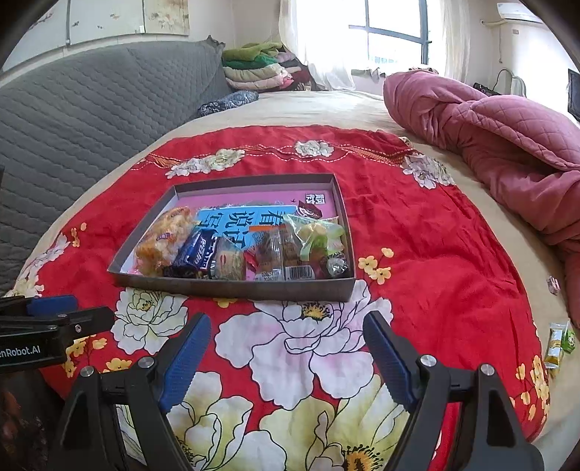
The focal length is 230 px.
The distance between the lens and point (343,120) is 0.77 m.
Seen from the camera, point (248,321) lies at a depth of 0.21 m.
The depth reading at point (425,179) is 0.41 m.
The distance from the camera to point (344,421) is 0.12 m.
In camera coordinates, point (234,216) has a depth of 0.34 m.
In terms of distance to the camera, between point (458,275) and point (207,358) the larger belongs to point (458,275).
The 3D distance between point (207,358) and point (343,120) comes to 0.86 m.
